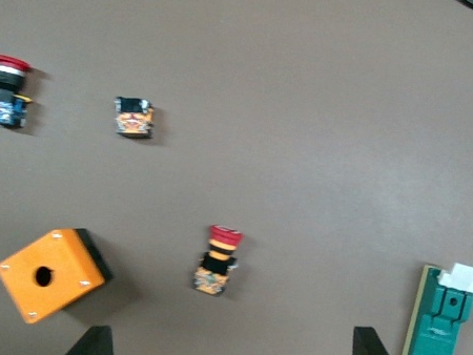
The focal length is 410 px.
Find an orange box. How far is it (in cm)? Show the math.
Position in the image: (61, 267)
Edges: (35, 241), (71, 302)
Size in pixels = sqrt((71 - 35)^2 + (302 - 241)^2) = 71 px
Physical size: about 7.3 cm
Distance = focal length * physical size / size in pixels = 410 * 7.3 / 71 = 42.2 cm
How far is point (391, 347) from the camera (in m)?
0.47
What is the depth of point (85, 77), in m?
0.49
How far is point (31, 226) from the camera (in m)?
0.48
